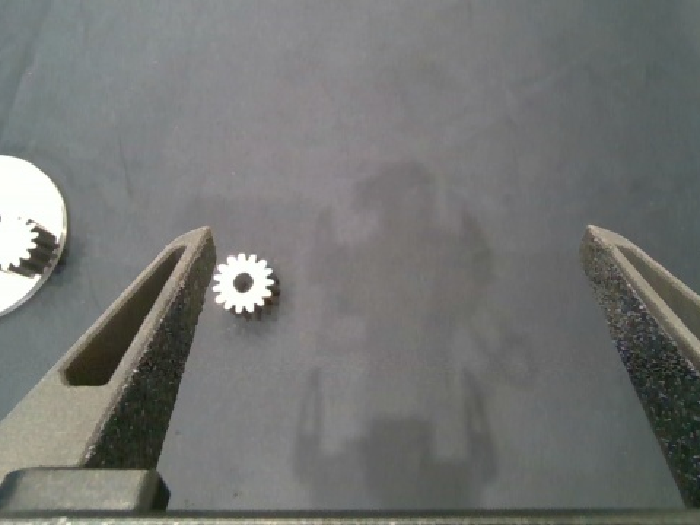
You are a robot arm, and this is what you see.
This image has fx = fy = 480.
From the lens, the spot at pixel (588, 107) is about 38.8 centimeters away.
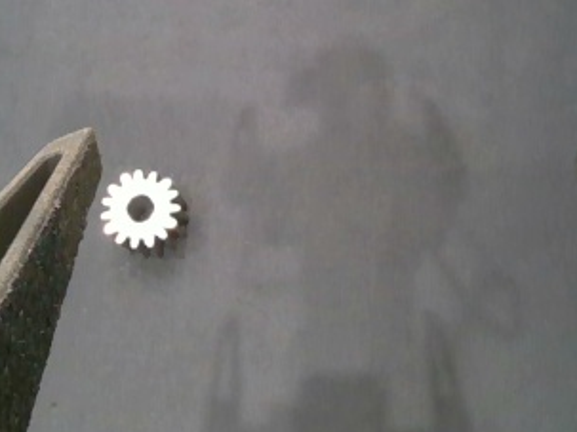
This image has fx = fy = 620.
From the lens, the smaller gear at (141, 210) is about 33.8 centimeters away.
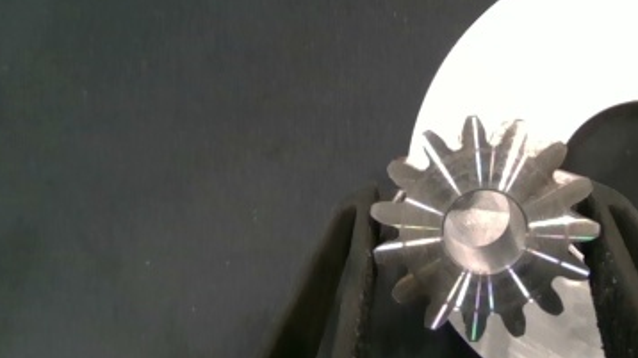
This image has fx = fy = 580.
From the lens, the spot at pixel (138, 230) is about 21.0 centimeters away.
